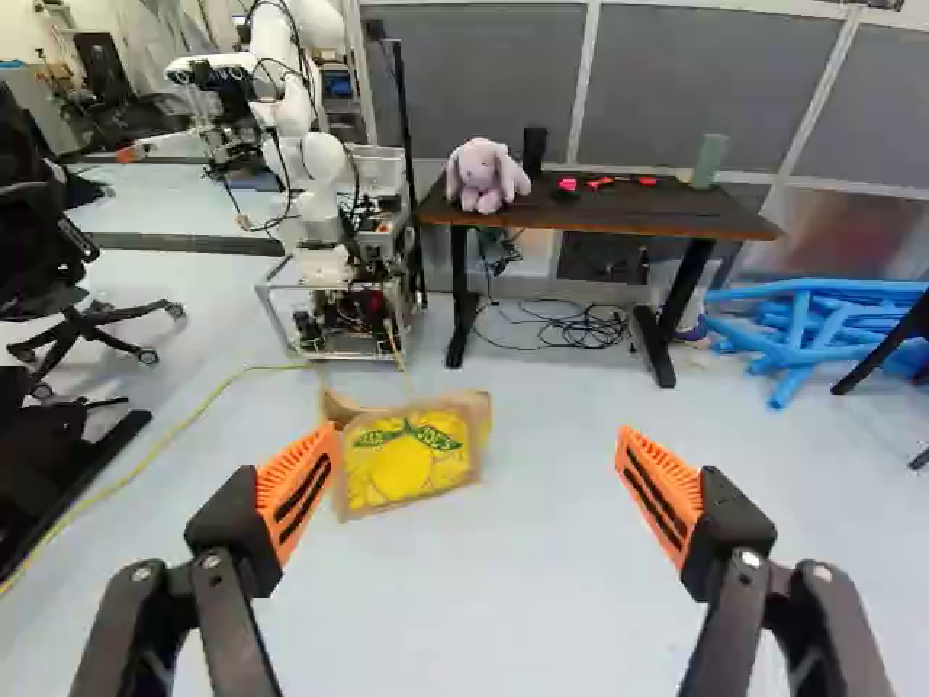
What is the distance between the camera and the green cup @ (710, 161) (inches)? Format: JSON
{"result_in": 48.0}
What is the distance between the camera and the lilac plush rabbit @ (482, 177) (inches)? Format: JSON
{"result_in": 39.4}
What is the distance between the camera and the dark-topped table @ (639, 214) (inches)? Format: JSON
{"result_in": 42.5}
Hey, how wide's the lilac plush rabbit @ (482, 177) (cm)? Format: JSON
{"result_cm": 23.8}
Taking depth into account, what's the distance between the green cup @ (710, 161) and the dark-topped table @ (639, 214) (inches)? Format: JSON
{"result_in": 17.0}
